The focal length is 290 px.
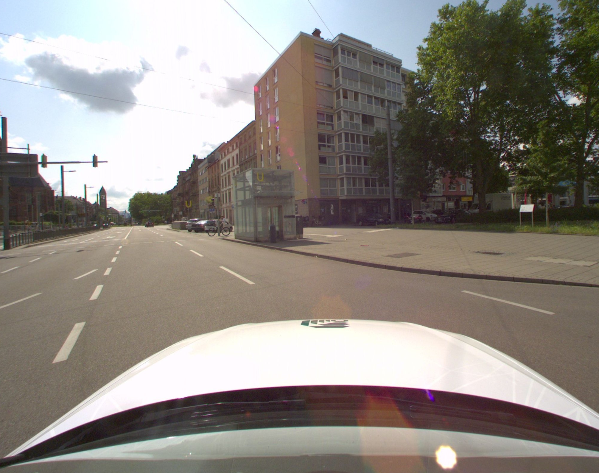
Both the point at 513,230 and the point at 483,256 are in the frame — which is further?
the point at 513,230

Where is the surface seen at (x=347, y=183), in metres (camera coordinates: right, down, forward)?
(6.00, -6.41, 34.60)

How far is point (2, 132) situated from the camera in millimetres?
21106

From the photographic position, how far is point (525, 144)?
28799mm

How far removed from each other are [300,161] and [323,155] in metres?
2.80

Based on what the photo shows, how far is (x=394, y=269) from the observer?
786 centimetres

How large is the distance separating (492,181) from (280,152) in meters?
26.9

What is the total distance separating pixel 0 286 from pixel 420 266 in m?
11.5

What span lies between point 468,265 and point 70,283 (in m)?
10.7

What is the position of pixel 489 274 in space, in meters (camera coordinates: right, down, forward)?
(4.42, 0.88, 6.50)

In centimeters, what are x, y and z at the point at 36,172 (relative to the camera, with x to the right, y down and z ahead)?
(-1705, -422, 1992)

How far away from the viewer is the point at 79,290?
7357 mm

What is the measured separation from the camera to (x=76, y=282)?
828 cm

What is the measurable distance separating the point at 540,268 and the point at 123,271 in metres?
11.9

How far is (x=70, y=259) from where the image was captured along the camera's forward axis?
1369 centimetres

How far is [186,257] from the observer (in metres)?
12.5

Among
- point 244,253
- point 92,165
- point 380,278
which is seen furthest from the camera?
point 92,165

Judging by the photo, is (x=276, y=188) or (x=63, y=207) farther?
(x=63, y=207)

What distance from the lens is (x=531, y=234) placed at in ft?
44.0

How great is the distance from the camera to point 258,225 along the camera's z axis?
56.0 feet

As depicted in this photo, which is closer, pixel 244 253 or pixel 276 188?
pixel 244 253

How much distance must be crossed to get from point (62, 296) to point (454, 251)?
37.7 ft

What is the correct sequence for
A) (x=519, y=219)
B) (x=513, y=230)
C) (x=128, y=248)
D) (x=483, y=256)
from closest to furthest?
(x=483, y=256) → (x=513, y=230) → (x=128, y=248) → (x=519, y=219)
